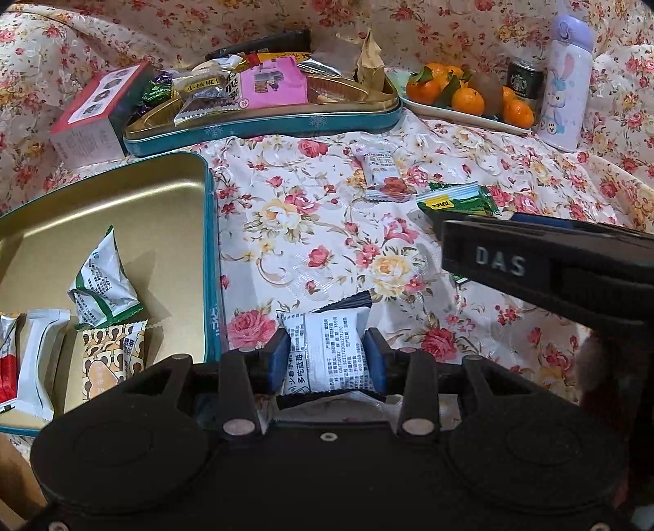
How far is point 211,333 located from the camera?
0.134 m

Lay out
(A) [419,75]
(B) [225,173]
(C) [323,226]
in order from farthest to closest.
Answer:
(A) [419,75], (B) [225,173], (C) [323,226]

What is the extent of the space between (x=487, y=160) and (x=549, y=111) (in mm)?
159

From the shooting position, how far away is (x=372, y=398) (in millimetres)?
139

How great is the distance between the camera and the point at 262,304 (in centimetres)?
17.9

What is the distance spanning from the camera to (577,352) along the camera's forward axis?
0.157m

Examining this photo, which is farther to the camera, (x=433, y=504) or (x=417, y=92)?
(x=417, y=92)

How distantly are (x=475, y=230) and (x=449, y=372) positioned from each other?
0.047m

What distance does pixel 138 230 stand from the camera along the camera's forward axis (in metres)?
0.209

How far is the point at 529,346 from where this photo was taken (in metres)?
0.162

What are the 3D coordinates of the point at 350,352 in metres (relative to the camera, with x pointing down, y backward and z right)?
(0.040, -0.137, 0.010)

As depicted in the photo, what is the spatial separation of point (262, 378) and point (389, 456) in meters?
0.056

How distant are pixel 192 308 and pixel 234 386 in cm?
11.5

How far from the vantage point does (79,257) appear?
0.193 m

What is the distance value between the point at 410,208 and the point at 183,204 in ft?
0.592

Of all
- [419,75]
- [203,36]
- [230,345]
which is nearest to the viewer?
[230,345]

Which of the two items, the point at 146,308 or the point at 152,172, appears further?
the point at 152,172

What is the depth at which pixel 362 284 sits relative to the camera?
188mm

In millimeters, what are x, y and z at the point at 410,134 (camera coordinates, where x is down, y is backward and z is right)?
(-131, -277, 80)

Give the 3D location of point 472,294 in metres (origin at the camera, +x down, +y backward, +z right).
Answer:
(0.019, -0.184, 0.093)

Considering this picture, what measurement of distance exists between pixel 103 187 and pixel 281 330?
0.713 ft

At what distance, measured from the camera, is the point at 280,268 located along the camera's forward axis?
193mm

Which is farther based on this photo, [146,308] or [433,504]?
[146,308]
